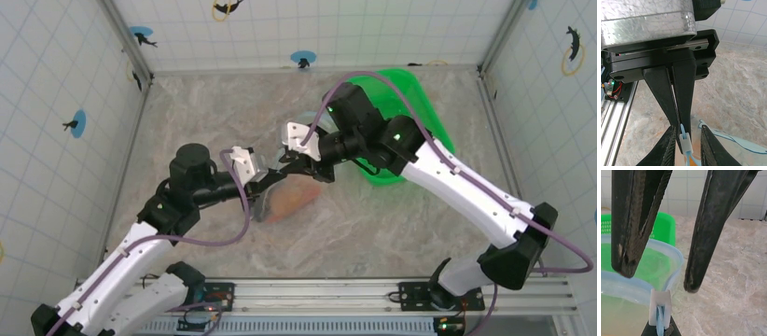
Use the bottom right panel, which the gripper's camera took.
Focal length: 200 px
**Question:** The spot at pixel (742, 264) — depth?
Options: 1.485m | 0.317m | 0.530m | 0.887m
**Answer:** 0.530m

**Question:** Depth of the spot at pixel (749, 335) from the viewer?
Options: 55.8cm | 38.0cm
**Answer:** 38.0cm

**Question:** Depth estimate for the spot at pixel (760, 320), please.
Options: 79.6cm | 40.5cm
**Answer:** 40.5cm

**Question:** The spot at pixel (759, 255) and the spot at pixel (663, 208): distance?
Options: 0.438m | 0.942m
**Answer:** 0.438m

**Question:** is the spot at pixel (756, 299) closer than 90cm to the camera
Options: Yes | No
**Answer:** Yes

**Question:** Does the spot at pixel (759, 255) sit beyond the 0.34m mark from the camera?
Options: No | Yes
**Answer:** Yes

